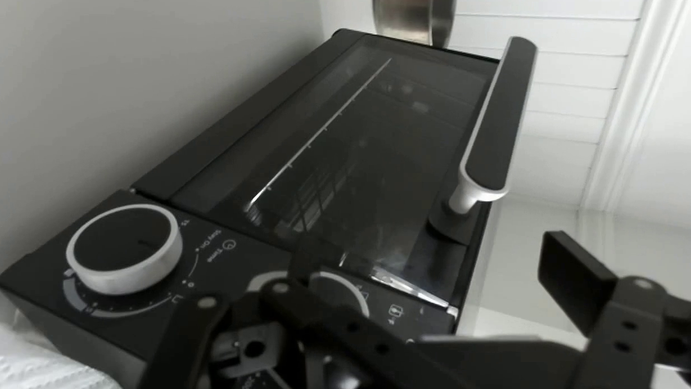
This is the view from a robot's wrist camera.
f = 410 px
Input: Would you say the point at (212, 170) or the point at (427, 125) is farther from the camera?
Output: point at (427, 125)
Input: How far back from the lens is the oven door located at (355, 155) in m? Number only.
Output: 0.27
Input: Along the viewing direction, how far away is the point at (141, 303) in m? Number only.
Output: 0.17
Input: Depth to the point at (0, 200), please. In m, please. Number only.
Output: 0.20
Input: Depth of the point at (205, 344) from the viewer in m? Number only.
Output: 0.09
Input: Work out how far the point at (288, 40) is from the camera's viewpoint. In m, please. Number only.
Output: 0.38
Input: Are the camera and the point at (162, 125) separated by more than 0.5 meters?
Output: No
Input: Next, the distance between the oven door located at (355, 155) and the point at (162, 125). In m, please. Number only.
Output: 0.13
